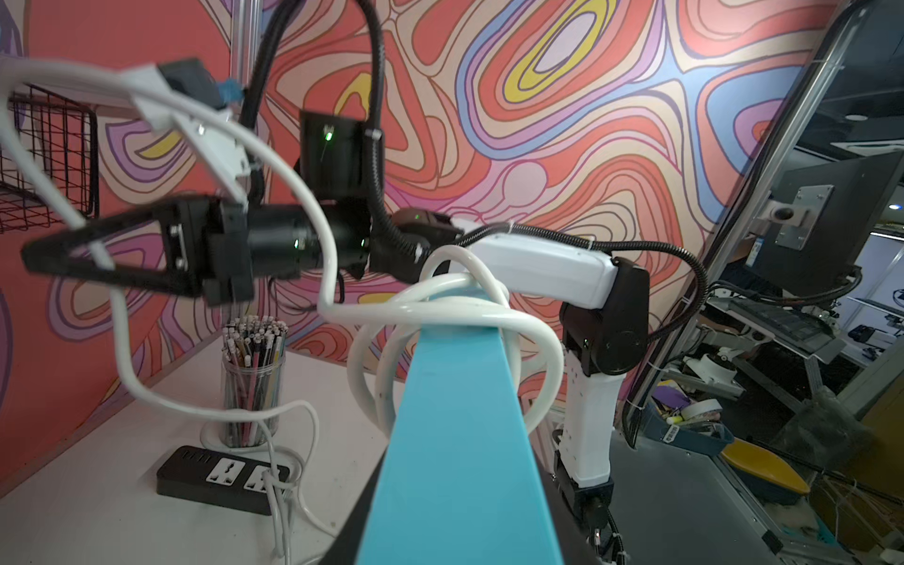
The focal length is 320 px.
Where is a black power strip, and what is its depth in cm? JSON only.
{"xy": [202, 475], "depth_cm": 43.2}
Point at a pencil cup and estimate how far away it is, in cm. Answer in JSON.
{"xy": [252, 385], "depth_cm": 47.5}
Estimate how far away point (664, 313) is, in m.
0.74
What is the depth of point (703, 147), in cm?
62.5
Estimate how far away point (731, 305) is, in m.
0.66
